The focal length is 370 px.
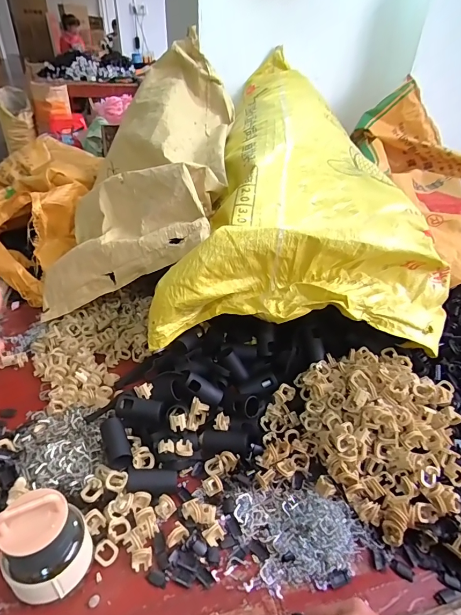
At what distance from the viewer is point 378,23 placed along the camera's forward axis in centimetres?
105.4

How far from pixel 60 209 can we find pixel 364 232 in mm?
626

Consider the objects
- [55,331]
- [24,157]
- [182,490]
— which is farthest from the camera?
[24,157]

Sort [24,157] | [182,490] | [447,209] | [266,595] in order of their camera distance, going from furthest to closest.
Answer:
[24,157], [447,209], [182,490], [266,595]

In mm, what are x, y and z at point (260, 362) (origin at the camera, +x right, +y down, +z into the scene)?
(50, 92, 626)

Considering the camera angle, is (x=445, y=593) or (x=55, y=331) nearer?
(x=445, y=593)

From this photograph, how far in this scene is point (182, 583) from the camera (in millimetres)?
399

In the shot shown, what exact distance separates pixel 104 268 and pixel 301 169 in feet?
1.298

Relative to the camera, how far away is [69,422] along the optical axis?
1.752ft

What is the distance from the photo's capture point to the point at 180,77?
852mm

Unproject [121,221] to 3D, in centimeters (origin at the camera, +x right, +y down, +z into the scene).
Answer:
(-20.1, -15.9, 69.3)

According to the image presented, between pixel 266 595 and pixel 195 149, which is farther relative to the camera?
pixel 195 149

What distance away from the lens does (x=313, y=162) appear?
2.303ft

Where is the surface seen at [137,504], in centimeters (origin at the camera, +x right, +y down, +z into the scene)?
(-11.5, 24.2, 45.7)

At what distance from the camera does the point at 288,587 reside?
15.81 inches

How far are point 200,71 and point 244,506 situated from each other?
86.3cm

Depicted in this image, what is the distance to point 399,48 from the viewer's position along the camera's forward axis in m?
1.019

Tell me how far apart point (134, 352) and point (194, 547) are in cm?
34.7

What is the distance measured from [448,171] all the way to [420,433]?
92.3 cm

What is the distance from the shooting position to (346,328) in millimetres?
609

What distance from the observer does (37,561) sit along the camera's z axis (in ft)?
1.200

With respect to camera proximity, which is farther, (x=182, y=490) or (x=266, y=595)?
(x=182, y=490)
